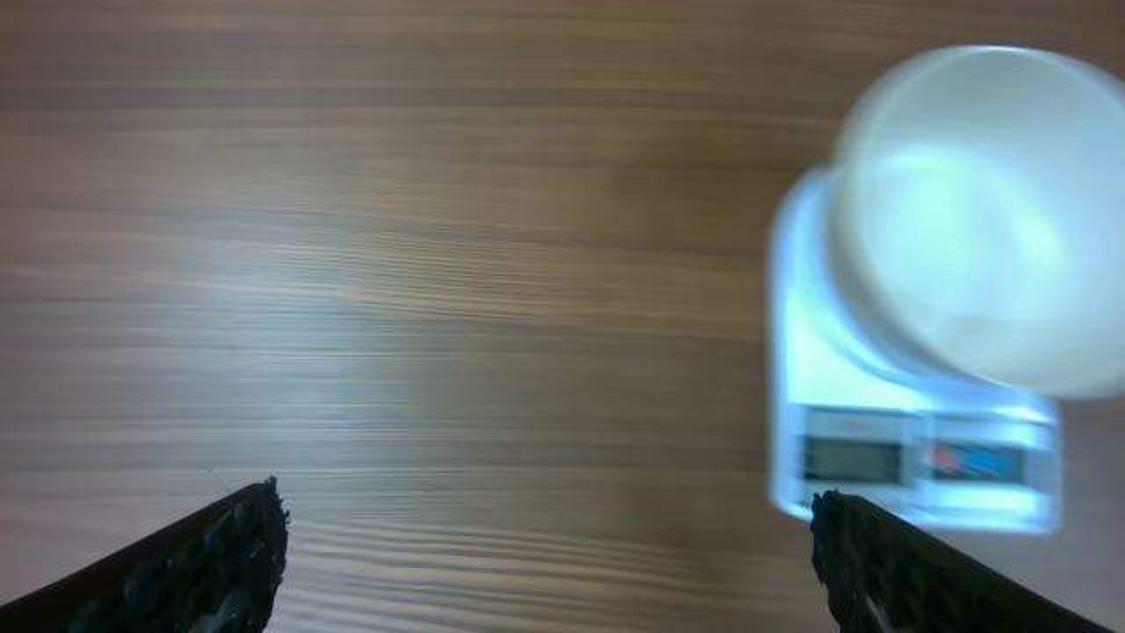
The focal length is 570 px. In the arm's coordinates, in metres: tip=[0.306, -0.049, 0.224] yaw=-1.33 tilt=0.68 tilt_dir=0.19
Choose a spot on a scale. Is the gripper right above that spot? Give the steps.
Scale: pixel (911, 436)
Spot straight below the gripper: (542, 469)
Offset right in the picture ≈ 0.205 m
Offset up in the picture ≈ 0.020 m
Picture right, in the arm's axes = (cos(yaw), sin(yaw)) = (cos(-1.33), sin(-1.33)) = (0.238, -0.971)
Picture up, in the arm's axes = (-sin(yaw), cos(yaw)) = (0.971, 0.238)
Move = offset right × picture right + offset up × picture up = 0.205 × (0.238, -0.971) + 0.020 × (0.971, 0.238) = (0.068, -0.194) m
New position = tip + move = (0.306, -0.049) + (0.068, -0.194) = (0.374, -0.243) m
Length of the move = √(0.068² + (-0.194)²) = 0.206 m
Lined up (within 0.02 m)? 0.206 ≥ 0.02, so no
